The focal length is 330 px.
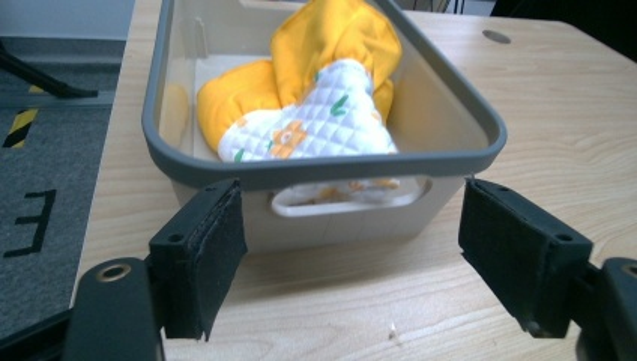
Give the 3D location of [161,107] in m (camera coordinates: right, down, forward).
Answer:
(-0.080, -0.037, 0.166)

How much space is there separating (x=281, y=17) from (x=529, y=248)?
341 millimetres

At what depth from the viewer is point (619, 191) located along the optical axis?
0.317 meters

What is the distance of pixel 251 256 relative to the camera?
0.684ft

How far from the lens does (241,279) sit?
0.198m

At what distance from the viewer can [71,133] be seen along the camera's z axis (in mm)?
1048

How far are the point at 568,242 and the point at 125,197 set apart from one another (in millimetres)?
242

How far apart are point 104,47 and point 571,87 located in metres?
1.552

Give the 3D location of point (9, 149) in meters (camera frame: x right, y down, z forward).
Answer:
(-0.923, -0.093, 0.967)

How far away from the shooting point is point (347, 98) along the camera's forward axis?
0.194 meters

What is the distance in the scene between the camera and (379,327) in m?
0.192

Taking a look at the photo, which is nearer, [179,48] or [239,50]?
[179,48]

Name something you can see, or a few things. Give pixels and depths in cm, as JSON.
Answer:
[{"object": "bin", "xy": [323, 169], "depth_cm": 14.5}, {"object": "mitt", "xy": [323, 122], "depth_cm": 19.7}]

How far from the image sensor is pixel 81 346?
4.7 cm

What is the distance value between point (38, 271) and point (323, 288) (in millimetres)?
873

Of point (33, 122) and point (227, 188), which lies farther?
point (33, 122)

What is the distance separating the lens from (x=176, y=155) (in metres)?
0.134

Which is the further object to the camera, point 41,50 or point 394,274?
point 41,50
